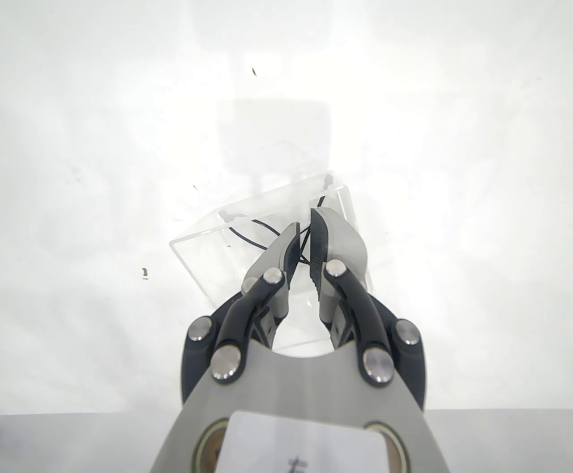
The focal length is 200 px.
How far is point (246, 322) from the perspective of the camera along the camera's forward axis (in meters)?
0.068

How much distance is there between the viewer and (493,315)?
6.87 inches

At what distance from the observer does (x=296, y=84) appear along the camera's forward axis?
0.353 ft

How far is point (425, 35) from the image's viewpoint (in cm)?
9.8

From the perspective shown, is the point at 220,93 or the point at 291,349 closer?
the point at 220,93

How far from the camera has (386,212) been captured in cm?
13.8

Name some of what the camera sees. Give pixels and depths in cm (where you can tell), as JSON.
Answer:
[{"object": "table", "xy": [111, 134], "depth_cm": 12.1}, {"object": "clear box", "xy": [277, 197]}, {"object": "thin black zip tie", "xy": [305, 242]}]

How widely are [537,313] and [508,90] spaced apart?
0.616 ft

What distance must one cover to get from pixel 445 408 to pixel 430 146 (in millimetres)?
320

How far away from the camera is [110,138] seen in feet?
0.399

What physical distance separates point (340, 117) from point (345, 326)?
106 millimetres

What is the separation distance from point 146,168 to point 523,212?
25.2cm

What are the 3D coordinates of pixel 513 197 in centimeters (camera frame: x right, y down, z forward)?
(13.7, -1.6, 13.0)

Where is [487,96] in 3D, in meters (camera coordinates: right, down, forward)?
(0.099, -0.067, 0.108)

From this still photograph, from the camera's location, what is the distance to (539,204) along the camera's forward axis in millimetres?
131

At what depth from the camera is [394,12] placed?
0.309 ft

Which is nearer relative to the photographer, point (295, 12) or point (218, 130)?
point (295, 12)

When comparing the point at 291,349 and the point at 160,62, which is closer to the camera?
the point at 160,62
